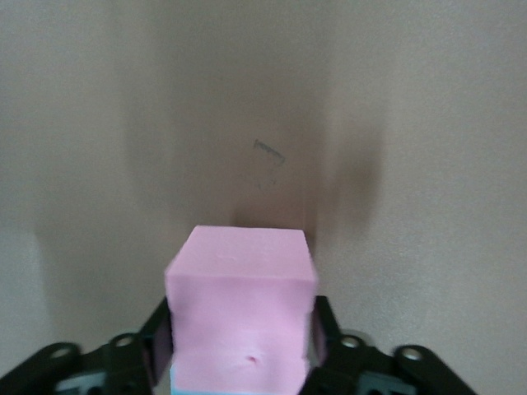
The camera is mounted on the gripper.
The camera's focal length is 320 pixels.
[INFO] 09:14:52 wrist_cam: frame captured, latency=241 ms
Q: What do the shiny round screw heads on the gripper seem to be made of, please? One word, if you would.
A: Metal
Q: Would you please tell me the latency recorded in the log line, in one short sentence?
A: The recorded latency is 241 ms.
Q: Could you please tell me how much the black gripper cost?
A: Can't tell from the photo
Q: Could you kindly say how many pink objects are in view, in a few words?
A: Just one pink object
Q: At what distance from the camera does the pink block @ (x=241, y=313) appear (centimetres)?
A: 13.2
